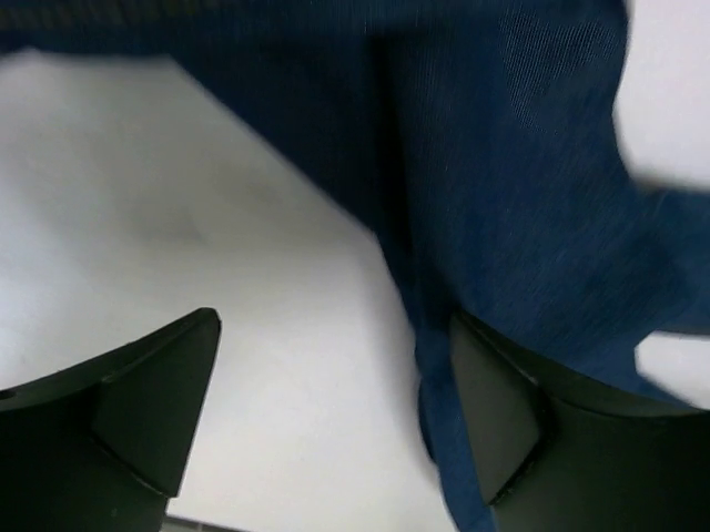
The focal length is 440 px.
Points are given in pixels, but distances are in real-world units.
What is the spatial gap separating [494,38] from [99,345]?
0.21 metres

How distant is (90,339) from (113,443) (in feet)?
0.46

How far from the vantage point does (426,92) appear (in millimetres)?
129

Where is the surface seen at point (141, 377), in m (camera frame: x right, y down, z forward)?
(-0.046, 0.024, 0.097)

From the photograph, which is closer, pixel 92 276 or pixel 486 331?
pixel 486 331

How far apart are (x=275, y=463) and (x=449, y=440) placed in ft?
0.43

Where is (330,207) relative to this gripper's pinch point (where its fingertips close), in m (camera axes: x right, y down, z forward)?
(-0.001, -0.041, 0.020)

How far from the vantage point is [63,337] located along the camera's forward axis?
20.0 cm

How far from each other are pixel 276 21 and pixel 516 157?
0.303ft

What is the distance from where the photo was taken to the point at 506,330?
0.21 m

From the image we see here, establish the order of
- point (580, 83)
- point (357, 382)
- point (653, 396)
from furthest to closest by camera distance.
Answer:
1. point (653, 396)
2. point (357, 382)
3. point (580, 83)

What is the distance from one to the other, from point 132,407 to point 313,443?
0.732 ft

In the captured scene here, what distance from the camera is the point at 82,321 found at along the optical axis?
0.639ft

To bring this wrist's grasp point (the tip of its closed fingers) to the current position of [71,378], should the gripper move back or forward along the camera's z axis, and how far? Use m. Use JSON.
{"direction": "back", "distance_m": 0.063}

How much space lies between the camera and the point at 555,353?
0.22 meters

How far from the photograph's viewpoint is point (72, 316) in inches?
7.56

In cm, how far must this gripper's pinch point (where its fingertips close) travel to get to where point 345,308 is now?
6.0

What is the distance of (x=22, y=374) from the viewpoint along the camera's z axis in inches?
8.43

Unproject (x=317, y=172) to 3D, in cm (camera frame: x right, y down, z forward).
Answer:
(-1.0, -3.5, 15.5)

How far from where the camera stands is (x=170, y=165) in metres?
0.15

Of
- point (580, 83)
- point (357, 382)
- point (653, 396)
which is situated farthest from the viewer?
point (653, 396)

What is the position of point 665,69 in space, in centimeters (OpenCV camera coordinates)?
(10.9, -6.9, 14.7)

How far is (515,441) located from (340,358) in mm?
151

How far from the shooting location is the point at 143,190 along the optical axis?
0.509 ft

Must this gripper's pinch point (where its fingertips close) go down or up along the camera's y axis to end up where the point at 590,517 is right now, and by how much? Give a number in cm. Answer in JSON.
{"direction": "down", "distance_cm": 2.2}

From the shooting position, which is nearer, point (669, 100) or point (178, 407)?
point (178, 407)

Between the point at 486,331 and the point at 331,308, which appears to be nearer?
the point at 486,331
